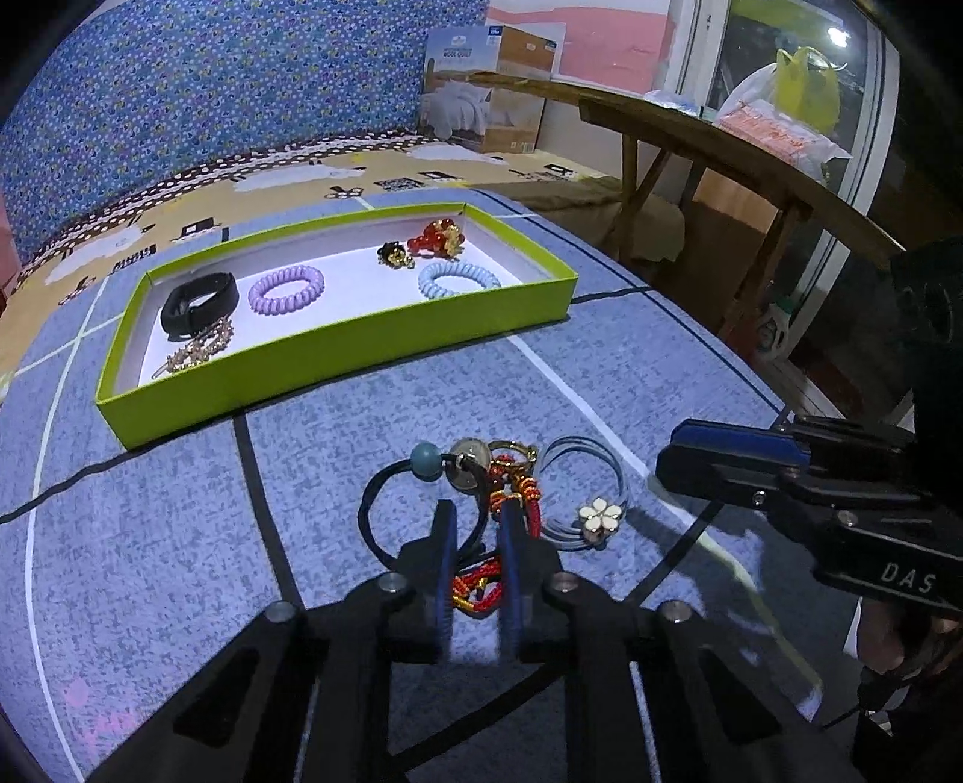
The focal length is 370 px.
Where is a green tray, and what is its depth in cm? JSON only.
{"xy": [446, 327], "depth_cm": 18.7}
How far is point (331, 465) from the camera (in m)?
0.141
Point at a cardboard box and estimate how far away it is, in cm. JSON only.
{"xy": [479, 118], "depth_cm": 96.7}
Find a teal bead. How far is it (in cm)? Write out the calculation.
Position in the image: (426, 458)
Opposite edges: (424, 442), (429, 481)
Size in pixels = √((429 − 424)² + (481 − 442)²) = 39 px
True size ≈ 1.6 cm
Depth = focal length × true size / size in pixels = 370 × 1.6 / 39 = 15.2 cm
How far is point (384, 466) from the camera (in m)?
0.146
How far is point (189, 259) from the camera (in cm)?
19.5
